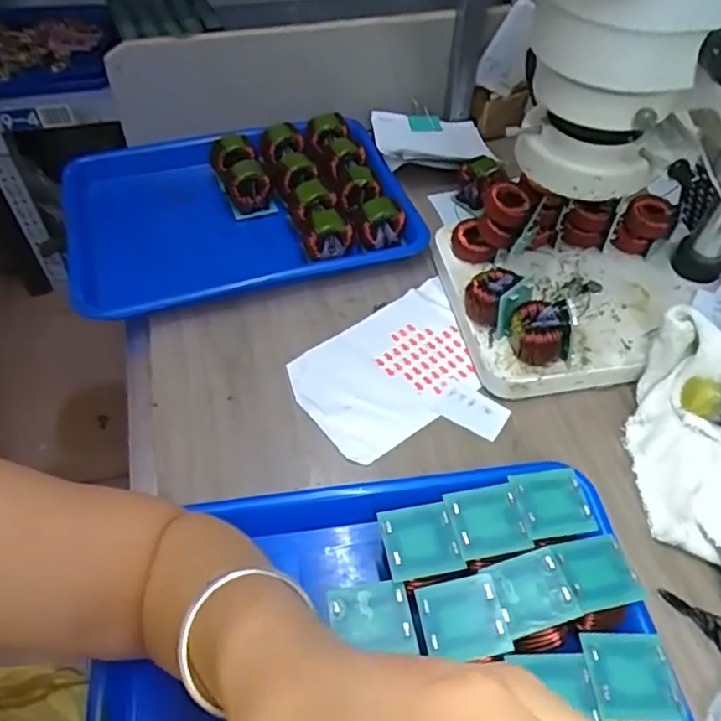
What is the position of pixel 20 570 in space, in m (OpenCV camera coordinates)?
(-0.140, 0.086, 0.252)

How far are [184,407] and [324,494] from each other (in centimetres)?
15.5

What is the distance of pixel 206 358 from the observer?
53.5cm

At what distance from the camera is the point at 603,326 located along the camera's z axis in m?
0.53

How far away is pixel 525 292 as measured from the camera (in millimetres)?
501

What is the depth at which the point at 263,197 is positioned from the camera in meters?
0.64

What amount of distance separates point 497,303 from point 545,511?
17.8cm

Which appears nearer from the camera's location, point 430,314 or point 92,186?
point 430,314

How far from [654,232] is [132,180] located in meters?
0.54

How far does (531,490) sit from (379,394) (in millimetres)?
159

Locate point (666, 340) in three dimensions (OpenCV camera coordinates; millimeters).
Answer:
(240, -15, 479)

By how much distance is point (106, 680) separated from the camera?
338 mm

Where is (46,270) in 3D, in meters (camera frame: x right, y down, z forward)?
(-0.829, -0.238, 1.618)

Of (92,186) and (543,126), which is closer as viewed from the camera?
(543,126)

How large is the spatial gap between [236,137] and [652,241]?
0.43 meters

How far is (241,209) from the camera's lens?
0.65 meters

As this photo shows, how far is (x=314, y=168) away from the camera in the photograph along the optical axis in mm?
634

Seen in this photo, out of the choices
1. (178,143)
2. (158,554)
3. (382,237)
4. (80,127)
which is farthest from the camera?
(80,127)

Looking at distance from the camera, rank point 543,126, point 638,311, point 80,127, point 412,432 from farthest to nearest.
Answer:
point 80,127
point 638,311
point 412,432
point 543,126

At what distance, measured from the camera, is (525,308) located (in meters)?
0.50

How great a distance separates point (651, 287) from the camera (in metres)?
0.56

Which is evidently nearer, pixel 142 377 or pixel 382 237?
pixel 142 377

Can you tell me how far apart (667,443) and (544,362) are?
0.11m
